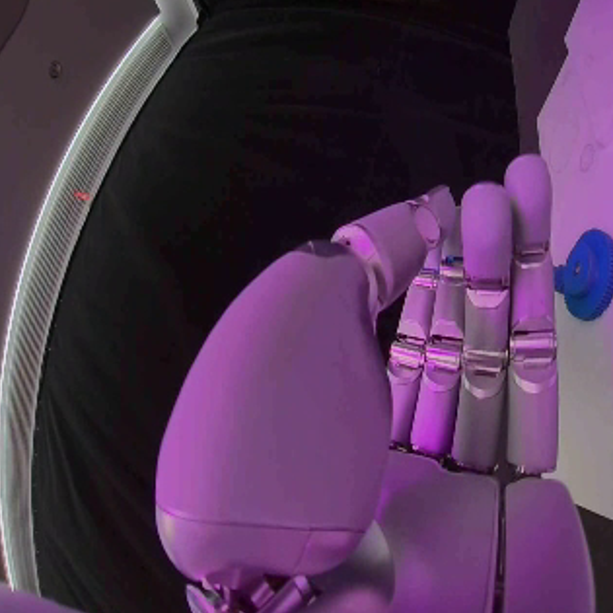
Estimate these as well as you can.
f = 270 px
- depth excess of the surface at <253, 74> over the surface at <246, 275> (centimeters): 23
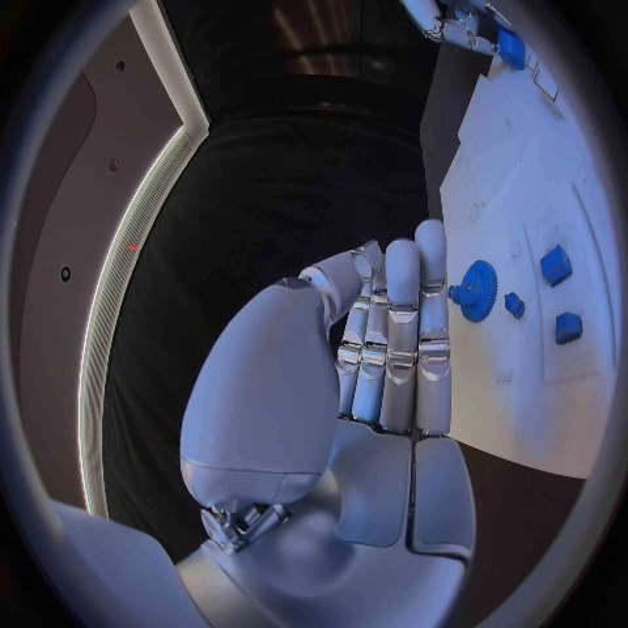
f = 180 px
- depth excess of the surface at <194, 144> over the surface at <404, 212> (centimeters): 42
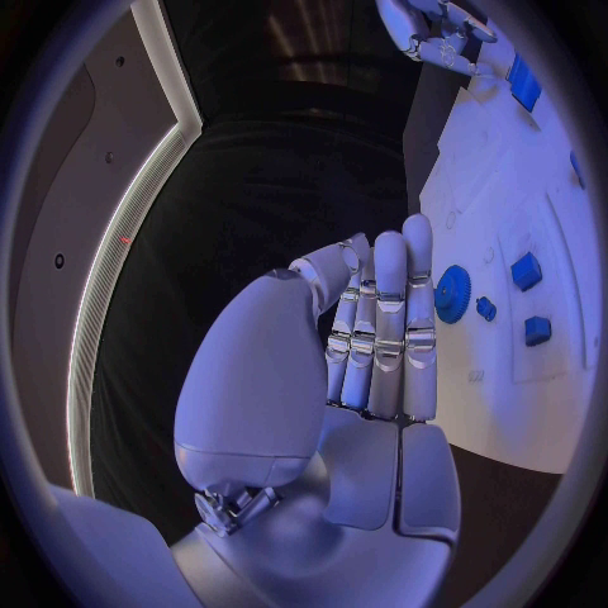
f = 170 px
- depth excess of the surface at <162, 202> over the surface at <449, 234> (centimeters): 78
